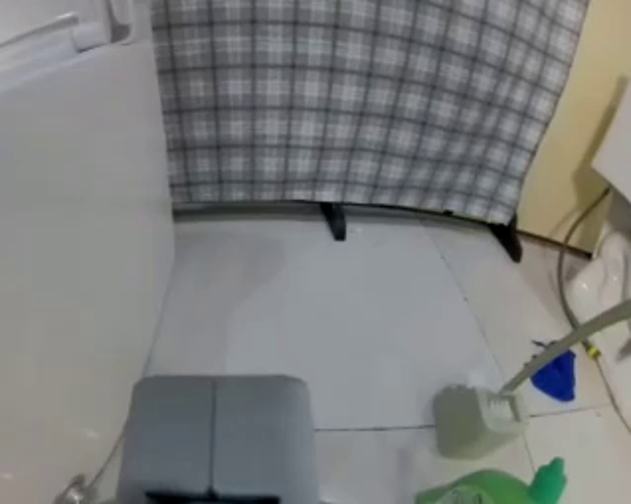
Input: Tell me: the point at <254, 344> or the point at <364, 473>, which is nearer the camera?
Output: the point at <364, 473>
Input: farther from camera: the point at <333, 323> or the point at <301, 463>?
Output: the point at <333, 323>
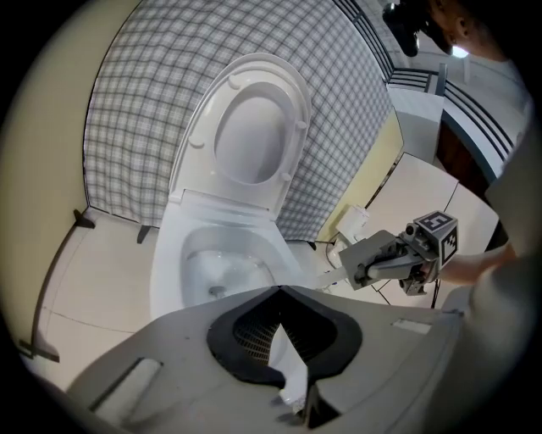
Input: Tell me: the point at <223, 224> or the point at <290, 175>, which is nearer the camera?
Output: the point at <223, 224>
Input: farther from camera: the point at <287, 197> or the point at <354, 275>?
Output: the point at <287, 197>
